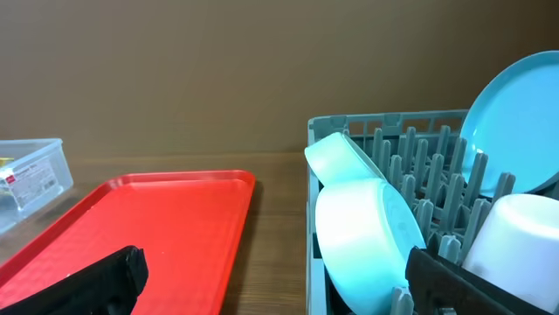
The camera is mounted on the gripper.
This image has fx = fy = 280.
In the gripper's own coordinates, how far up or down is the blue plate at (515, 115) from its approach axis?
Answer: down 3.5 centimeters
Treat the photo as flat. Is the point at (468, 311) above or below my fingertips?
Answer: below
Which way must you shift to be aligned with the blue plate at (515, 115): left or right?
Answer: right
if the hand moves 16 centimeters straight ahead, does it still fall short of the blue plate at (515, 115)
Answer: yes
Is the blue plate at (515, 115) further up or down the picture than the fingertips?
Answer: up
